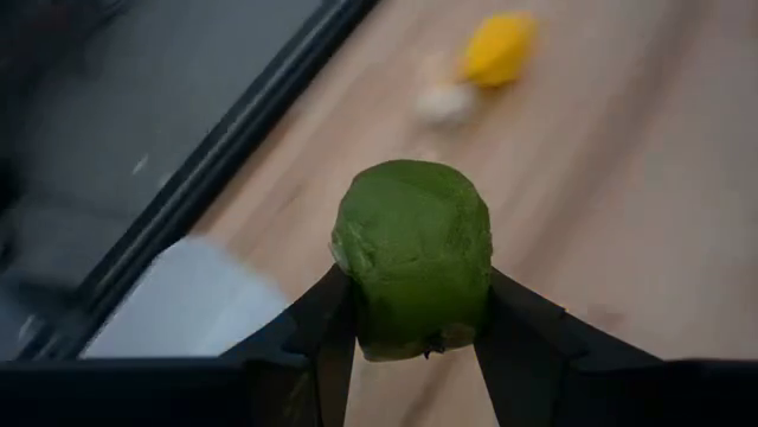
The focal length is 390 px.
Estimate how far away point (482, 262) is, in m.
0.088
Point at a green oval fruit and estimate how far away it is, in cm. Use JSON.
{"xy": [411, 239], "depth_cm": 8.5}
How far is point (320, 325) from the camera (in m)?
0.070
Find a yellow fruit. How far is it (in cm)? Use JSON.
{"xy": [499, 51], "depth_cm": 28.4}
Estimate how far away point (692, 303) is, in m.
0.227
